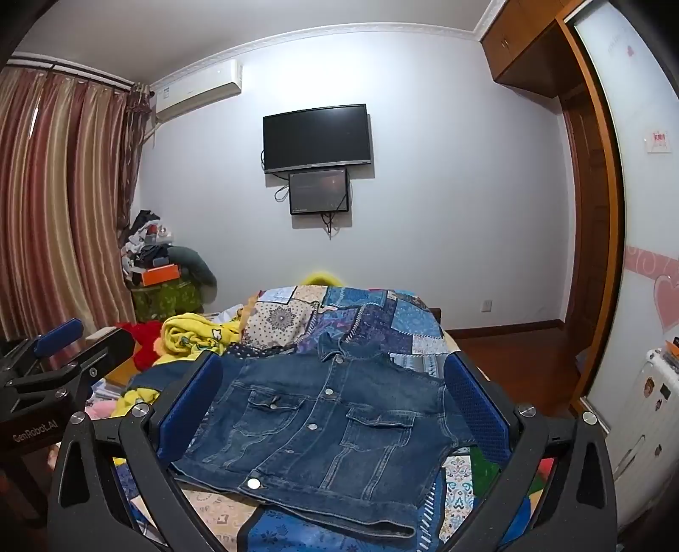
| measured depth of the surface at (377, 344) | 66.8 centimetres |
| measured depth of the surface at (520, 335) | 165.9 centimetres |
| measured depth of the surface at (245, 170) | 169.8 centimetres |
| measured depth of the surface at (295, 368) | 60.4 centimetres |
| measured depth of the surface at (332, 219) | 171.4 centimetres |
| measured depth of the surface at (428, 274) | 172.0 centimetres |
